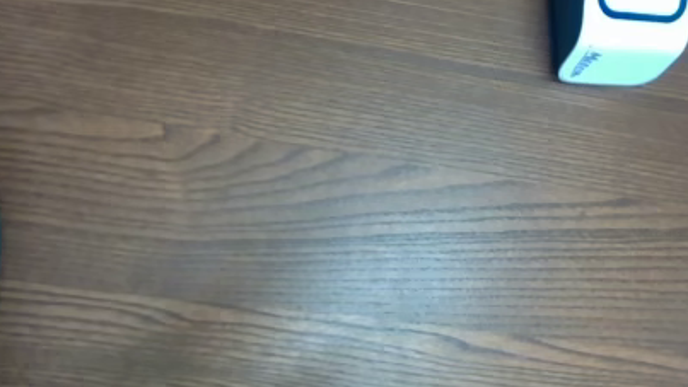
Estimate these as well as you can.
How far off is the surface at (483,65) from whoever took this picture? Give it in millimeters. 453 mm.
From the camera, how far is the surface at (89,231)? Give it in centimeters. 39.1 cm.
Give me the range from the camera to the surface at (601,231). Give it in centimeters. 42.6 cm.
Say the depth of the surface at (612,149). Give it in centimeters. 44.5 cm.
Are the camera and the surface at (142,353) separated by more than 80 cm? No.
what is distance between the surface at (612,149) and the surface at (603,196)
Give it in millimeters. 43 mm.
